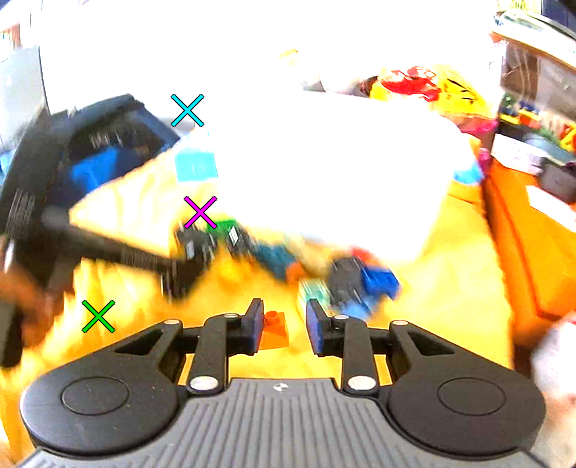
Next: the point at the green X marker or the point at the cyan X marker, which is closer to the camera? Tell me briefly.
The point at the green X marker is in front.
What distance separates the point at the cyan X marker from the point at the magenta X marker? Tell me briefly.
About 80.1 centimeters, straight-line.
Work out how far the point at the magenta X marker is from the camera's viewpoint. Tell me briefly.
Somewhere near 35.1 centimeters.
